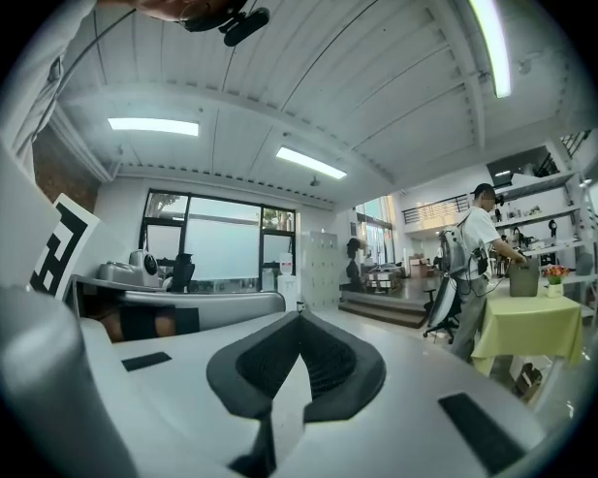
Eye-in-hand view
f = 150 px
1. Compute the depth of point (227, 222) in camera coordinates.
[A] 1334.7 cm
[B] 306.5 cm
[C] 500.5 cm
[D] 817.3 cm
[B]
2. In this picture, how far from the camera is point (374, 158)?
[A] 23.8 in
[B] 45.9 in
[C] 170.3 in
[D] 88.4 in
[D]
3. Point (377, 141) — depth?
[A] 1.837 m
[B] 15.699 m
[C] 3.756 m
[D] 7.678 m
[A]
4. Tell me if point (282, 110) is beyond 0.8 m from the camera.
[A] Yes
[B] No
[A]
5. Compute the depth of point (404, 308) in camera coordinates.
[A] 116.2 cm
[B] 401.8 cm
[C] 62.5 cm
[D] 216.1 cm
[D]
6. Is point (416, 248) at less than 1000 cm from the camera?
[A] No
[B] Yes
[B]
